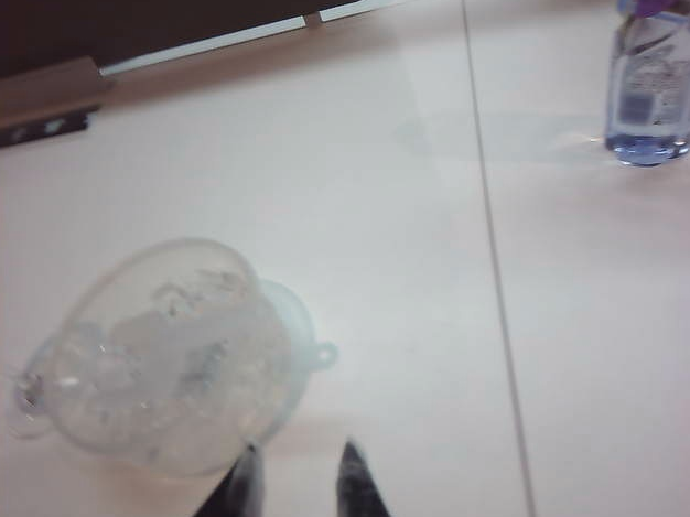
[request] Please report the distance between the lens and pixel (305, 424). Report lengths in millimetres.
[reply] 339
[request] Calculate the distance from pixel (601, 53) to pixel (370, 107). Report lengths in millimetres.
[reply] 231
[request] Relative to the camera, is pixel (258, 118) nearer than pixel (563, 77)?
[reply] nope
[request] Determine whether pixel (370, 107) or pixel (574, 426) is closer to the camera.
[reply] pixel (574, 426)
[request] what is distance of pixel (601, 53) to the camera
Report lengths in millimetres.
[reply] 487
